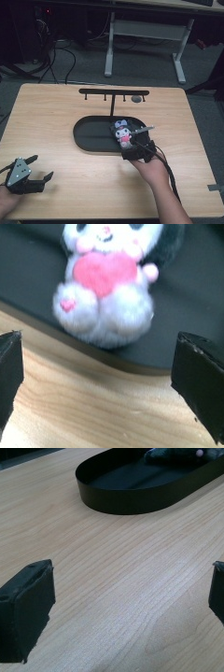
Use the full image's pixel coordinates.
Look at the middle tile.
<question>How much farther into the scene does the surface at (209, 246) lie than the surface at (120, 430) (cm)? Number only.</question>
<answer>4.6</answer>
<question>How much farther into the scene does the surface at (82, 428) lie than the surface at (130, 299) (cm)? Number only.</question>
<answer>2.0</answer>
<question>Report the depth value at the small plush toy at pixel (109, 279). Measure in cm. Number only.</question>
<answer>12.2</answer>
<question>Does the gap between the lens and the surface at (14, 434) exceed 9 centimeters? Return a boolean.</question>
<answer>True</answer>
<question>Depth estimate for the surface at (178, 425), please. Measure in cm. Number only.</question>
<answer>14.9</answer>
